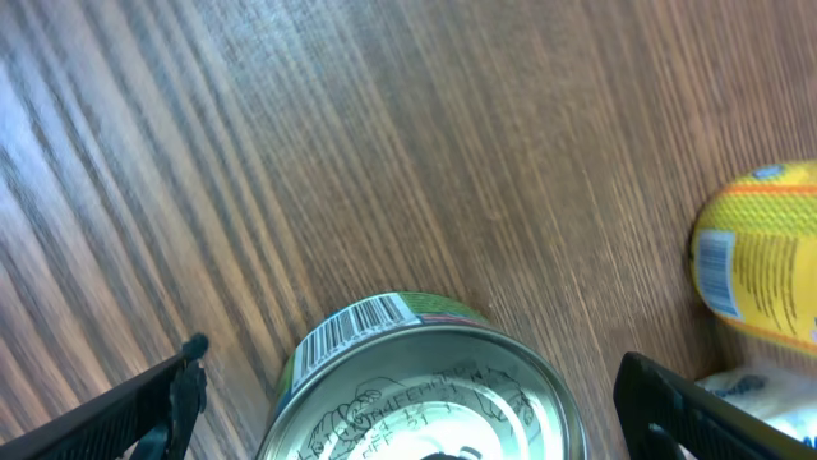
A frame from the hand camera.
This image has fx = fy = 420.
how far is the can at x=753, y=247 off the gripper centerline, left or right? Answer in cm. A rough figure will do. 10 centimeters right.
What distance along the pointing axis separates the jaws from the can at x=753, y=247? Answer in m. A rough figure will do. ~0.04 meters.
